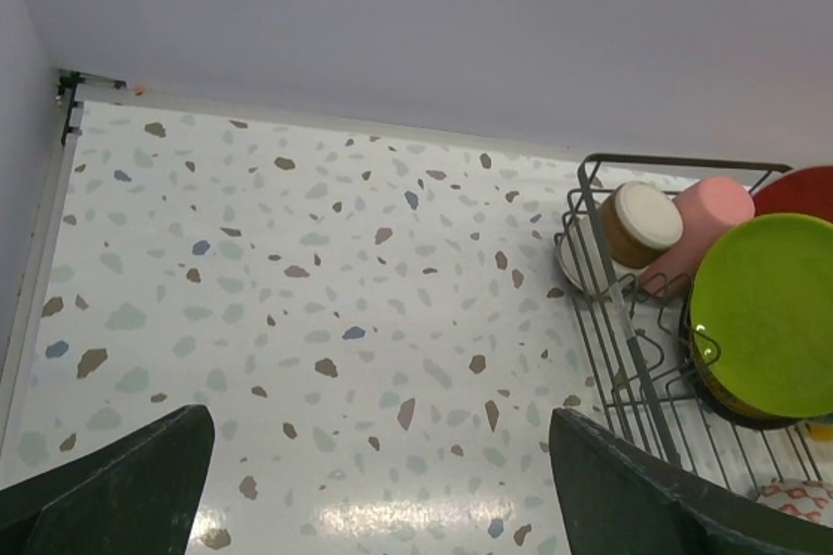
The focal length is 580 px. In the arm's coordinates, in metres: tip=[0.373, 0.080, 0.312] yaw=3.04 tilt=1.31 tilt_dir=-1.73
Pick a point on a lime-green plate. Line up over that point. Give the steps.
Lime-green plate: pixel (778, 284)
Where the gripper would land: (295, 543)
Offset right in the image ~ 0.339 m
Offset up in the image ~ 0.179 m
Image right, in the arm's axes = (cos(yaw), sin(yaw)) = (cos(3.04), sin(3.04)) = (-0.995, 0.101)
Image up, in the arm's axes = (-sin(yaw), cos(yaw)) = (-0.101, -0.995)
Move = offset right * image right + offset up * image up = 0.339 * (-0.995, 0.101) + 0.179 * (-0.101, -0.995) = (-0.355, -0.144) m
New position = tip + move = (0.373, 0.080) + (-0.355, -0.144) = (0.018, -0.064) m
Distance to move = sqrt((-0.355)**2 + (-0.144)**2) = 0.383 m
Lined up already (within 0.02 m)? 0.383 >= 0.02, so no
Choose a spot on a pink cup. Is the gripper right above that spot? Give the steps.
Pink cup: pixel (715, 205)
Where the gripper would land: (295, 543)
Offset right in the image ~ 0.314 m
Offset up in the image ~ 0.259 m
Image right, in the arm's axes = (cos(yaw), sin(yaw)) = (cos(3.04), sin(3.04)) = (-0.995, 0.101)
Image up, in the arm's axes = (-sin(yaw), cos(yaw)) = (-0.101, -0.995)
Move = offset right * image right + offset up * image up = 0.314 * (-0.995, 0.101) + 0.259 * (-0.101, -0.995) = (-0.339, -0.226) m
New position = tip + move = (0.373, 0.080) + (-0.339, -0.226) = (0.034, -0.146) m
Distance to move = sqrt((-0.339)**2 + (-0.226)**2) = 0.407 m
Lined up (within 0.02 m)? 0.407 >= 0.02, so no
